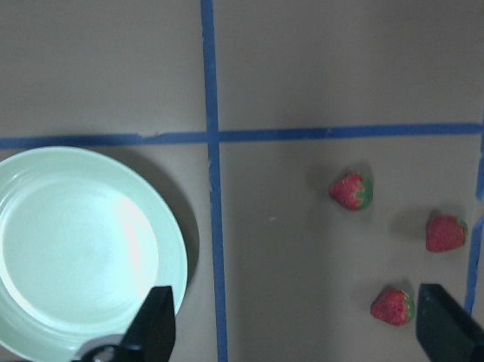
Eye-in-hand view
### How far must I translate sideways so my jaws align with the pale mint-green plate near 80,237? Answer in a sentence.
The lateral shift required before the jaws line up with the pale mint-green plate near 80,237 is 18.2 cm to the left.

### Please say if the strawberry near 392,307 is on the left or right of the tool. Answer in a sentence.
To bring the tool in line with the strawberry near 392,307, nudge it right.

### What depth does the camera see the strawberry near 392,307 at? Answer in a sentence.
In camera coordinates, the strawberry near 392,307 has a depth of 36.4 cm.

